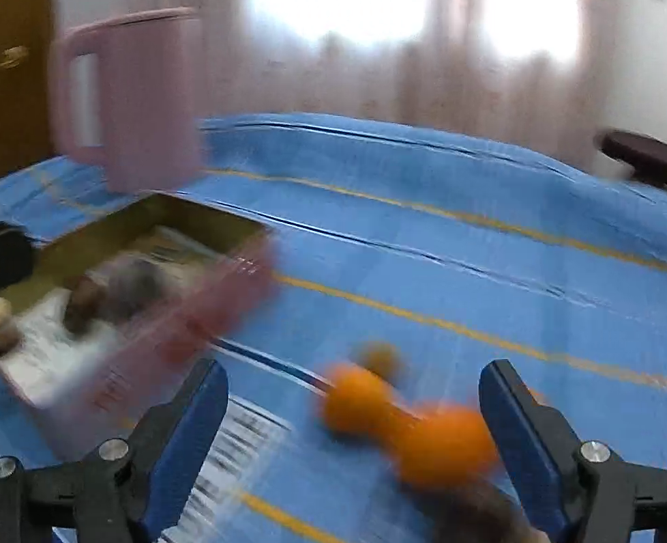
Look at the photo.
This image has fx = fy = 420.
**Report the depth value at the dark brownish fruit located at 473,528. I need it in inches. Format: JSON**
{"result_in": 5}

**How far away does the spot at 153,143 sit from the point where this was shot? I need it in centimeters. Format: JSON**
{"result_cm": 43}

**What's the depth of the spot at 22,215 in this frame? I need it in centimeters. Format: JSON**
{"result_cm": 39}

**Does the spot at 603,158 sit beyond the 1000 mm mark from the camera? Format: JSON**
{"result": true}

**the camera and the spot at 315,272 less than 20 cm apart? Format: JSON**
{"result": false}

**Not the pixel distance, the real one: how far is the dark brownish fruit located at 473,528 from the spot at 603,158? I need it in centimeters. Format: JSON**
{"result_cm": 248}

